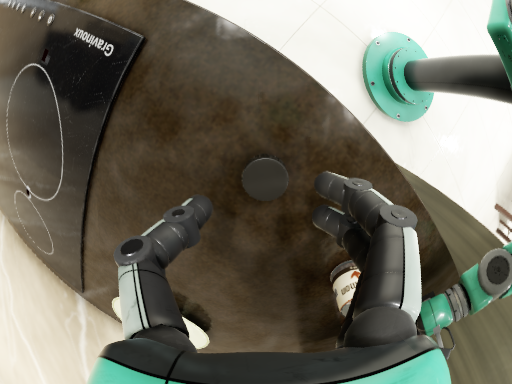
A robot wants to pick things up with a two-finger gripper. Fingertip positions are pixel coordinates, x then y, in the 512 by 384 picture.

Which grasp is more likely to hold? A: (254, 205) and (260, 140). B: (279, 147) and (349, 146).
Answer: A

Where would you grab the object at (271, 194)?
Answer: [[229, 176], [299, 174]]

